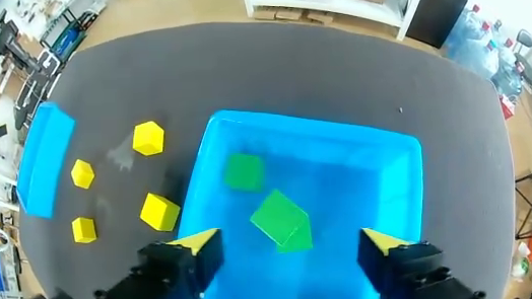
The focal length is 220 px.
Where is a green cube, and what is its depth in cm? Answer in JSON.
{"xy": [278, 218], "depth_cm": 14.0}
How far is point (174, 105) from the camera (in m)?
0.252
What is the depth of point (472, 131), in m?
0.225
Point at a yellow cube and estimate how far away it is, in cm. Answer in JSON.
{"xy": [159, 213], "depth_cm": 17.7}
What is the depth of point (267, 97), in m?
0.247
